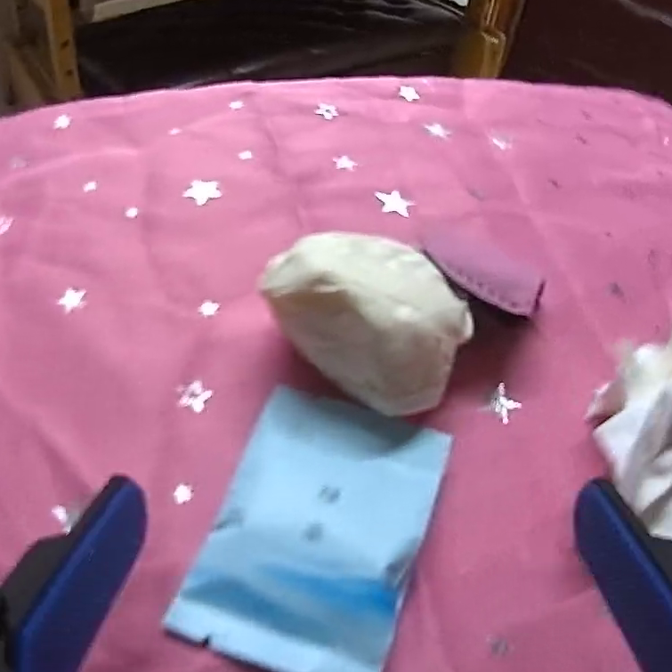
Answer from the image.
[request] Find the light-blue foil packet. Give the pixel, then the depth in inches.
[reply] (316, 545), 4.6 inches
[request] Wider than 1 inch? I mean the cream-coloured crumpled wad seen at (369, 331).
[reply] Yes
[request] Locate a small purple pouch with one point.
[reply] (494, 278)
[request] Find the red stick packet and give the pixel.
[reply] Not in view
